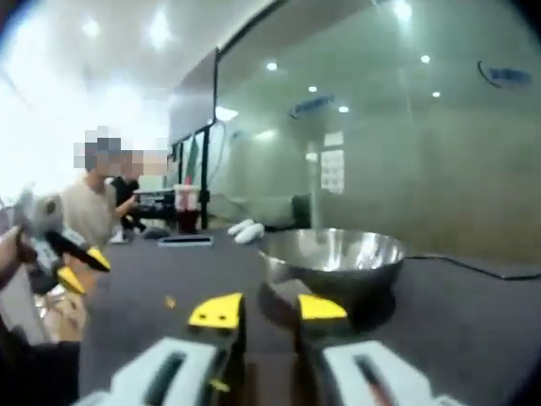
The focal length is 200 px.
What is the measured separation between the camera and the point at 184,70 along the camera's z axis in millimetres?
1964

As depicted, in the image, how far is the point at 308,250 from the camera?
0.30 metres

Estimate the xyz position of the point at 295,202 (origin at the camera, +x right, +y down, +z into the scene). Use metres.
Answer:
(0.106, -0.002, 0.858)

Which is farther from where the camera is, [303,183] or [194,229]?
[303,183]

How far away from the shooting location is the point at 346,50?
565 mm

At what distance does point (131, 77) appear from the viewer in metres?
1.77

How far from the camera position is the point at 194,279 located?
0.32 metres

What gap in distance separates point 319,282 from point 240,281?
20.3 centimetres

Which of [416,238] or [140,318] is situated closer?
[140,318]

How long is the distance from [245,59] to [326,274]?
1469 millimetres

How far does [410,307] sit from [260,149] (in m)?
0.97

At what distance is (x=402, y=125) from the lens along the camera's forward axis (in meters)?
0.47

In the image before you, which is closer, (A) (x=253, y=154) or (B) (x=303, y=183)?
(B) (x=303, y=183)

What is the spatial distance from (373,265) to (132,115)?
2.94 m

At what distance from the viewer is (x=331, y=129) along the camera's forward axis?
2.232 ft

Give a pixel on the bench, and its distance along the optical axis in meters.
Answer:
(128,288), 0.240 meters

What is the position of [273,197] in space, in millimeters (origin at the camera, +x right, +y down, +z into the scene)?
(14, -25, 971)

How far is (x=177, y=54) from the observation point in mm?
1774
